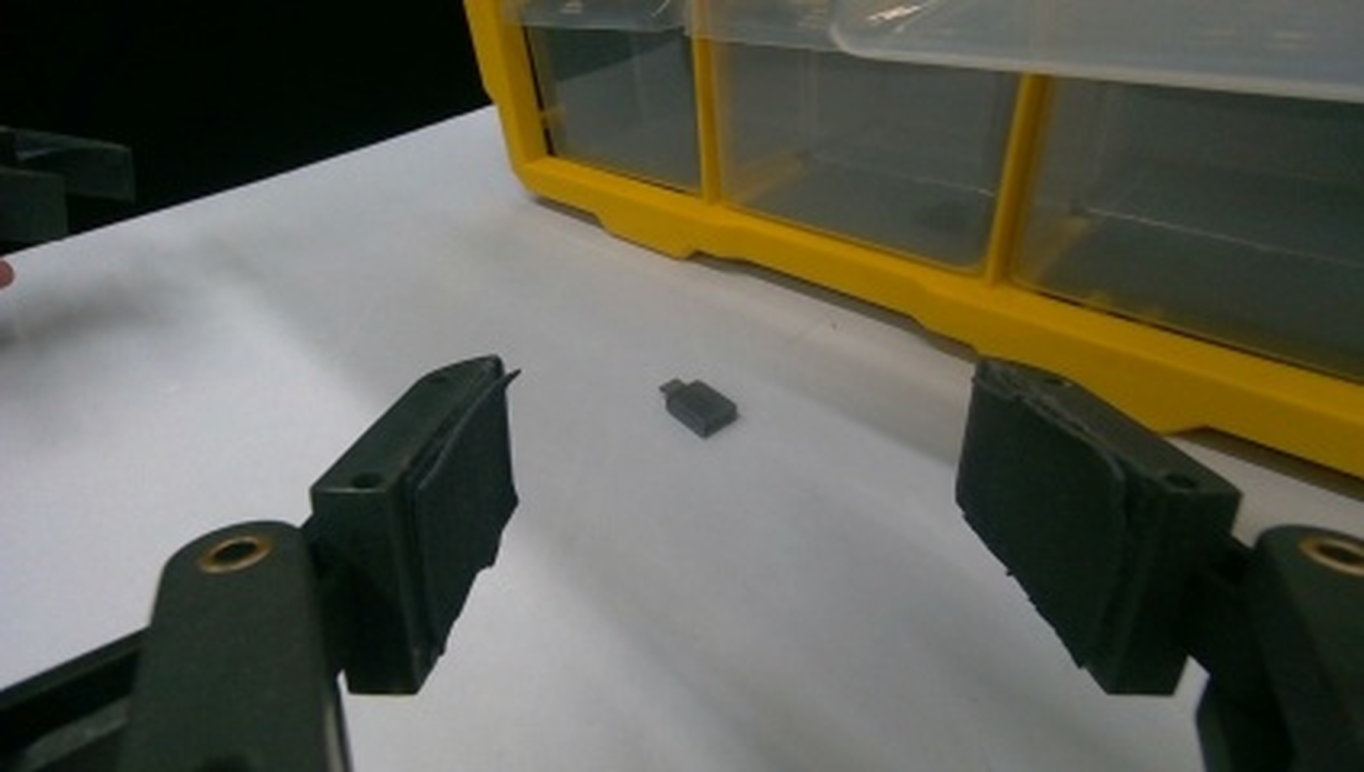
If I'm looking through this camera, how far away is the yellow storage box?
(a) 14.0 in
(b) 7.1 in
b
